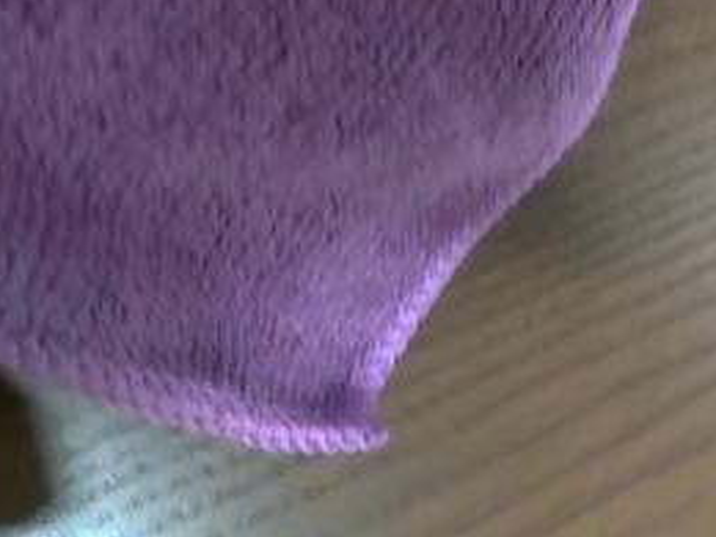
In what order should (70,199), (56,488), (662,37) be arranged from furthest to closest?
(662,37) > (56,488) > (70,199)

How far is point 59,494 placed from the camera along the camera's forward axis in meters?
0.109

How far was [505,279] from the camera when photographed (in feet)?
0.423

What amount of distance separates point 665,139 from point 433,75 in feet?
0.176

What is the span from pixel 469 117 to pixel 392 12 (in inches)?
0.58

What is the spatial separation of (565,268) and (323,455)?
45 mm

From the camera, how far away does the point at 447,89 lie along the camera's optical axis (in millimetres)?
100

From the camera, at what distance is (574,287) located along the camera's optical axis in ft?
0.442

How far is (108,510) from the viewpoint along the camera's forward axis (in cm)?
11.2

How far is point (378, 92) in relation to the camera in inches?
3.83

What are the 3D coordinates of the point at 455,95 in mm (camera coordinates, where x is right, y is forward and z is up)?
(11, 100, 19)

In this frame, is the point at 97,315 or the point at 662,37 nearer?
the point at 97,315

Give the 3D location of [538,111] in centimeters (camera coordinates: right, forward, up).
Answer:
(2.1, 10.4, 1.8)

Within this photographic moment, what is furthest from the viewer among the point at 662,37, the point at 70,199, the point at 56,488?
the point at 662,37

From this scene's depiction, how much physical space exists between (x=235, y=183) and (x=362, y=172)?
1.4 centimetres

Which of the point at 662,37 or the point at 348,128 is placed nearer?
the point at 348,128

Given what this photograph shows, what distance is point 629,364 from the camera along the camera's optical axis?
0.143 metres

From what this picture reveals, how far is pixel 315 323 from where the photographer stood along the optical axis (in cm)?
10.8

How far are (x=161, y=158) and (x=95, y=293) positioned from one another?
15mm

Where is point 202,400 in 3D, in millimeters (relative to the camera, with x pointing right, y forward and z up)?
(-17, 99, -14)

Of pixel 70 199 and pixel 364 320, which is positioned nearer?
pixel 70 199

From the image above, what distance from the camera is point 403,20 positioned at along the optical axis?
0.314 ft
